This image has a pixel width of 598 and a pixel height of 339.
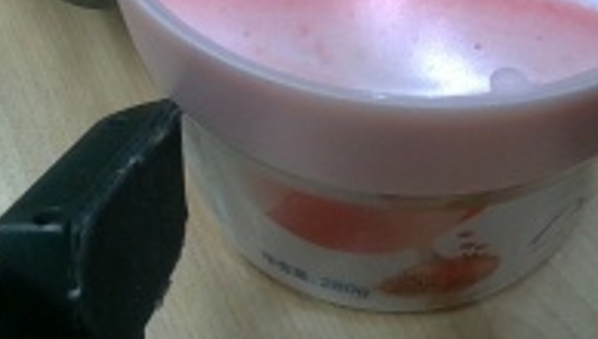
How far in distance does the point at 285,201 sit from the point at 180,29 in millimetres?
27

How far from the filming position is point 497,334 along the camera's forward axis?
129mm

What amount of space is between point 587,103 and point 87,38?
0.136 metres

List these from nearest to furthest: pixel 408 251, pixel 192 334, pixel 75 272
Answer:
pixel 75 272, pixel 408 251, pixel 192 334

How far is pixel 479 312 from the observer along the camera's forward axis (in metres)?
0.131

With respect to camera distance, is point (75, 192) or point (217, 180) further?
point (217, 180)

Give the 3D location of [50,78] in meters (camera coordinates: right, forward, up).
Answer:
(-0.060, 0.165, 0.022)

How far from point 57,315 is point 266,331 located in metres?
0.069

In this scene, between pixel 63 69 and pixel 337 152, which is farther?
pixel 63 69

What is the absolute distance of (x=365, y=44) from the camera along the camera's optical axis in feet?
0.227

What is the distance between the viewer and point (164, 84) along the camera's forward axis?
0.086 meters

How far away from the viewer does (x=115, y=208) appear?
0.231 feet

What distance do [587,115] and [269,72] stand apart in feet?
0.111

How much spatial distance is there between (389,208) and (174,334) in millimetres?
66

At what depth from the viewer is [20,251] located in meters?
0.064

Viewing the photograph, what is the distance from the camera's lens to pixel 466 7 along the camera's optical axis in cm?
7.0

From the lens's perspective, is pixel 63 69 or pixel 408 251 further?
pixel 63 69

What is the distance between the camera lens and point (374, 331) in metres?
0.130

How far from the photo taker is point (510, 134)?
0.223 feet

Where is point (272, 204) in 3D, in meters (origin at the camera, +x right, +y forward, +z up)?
(-0.003, 0.091, -0.005)

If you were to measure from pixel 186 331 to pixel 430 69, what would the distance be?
0.276 feet

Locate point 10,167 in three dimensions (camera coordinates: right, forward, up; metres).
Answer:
(-0.063, 0.152, 0.001)

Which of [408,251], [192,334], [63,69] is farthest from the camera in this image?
[63,69]
